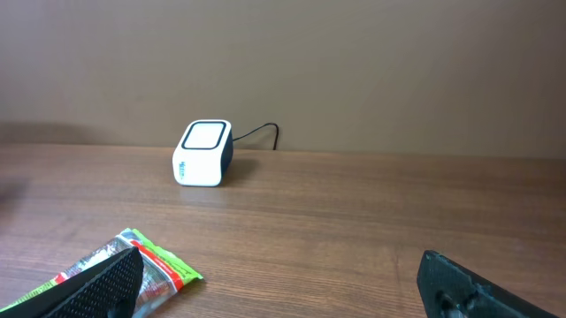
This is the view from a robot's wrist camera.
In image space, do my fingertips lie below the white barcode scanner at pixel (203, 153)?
yes
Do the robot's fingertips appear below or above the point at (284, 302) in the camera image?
above
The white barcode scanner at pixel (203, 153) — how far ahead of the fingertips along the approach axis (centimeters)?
38.3 centimeters
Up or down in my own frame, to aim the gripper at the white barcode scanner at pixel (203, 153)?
down
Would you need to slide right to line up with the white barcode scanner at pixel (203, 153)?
no
